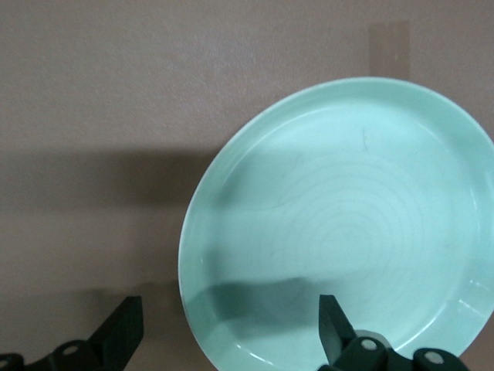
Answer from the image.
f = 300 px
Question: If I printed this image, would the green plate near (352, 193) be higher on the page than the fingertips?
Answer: Yes.

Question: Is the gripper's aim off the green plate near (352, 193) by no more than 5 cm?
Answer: No.

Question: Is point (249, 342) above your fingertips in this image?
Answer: No.

